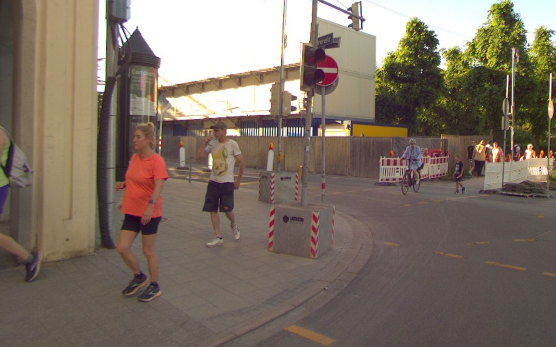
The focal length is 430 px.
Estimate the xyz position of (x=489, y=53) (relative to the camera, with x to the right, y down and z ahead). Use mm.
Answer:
(12652, -6897, 24401)

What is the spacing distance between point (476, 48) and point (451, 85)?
8699 millimetres

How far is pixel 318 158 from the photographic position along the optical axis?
23.4 metres

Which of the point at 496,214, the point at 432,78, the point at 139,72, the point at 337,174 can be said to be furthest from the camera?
the point at 432,78

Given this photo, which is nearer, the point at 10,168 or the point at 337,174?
the point at 10,168

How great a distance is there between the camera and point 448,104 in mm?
35541

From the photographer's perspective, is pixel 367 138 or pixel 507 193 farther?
pixel 367 138

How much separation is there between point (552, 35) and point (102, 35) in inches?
1355

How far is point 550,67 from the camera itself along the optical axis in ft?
95.7

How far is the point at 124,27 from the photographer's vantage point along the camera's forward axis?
602 cm

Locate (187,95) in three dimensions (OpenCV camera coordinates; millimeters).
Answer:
(-7379, -6228, 36071)

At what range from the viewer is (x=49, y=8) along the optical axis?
16.4ft

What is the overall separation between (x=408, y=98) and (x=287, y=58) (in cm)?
914

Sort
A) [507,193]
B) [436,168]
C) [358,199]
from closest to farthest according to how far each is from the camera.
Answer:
[358,199] < [507,193] < [436,168]

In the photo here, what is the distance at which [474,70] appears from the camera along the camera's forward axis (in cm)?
2519

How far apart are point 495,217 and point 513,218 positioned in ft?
1.11

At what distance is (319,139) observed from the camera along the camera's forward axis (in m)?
23.3

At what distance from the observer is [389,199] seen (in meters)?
11.6

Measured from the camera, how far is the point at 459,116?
34.8 metres

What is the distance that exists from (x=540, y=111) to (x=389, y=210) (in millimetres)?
27227

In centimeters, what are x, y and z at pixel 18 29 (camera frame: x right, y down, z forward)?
(-290, -157, 506)

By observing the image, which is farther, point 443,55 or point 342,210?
point 443,55

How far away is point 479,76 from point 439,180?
375 inches
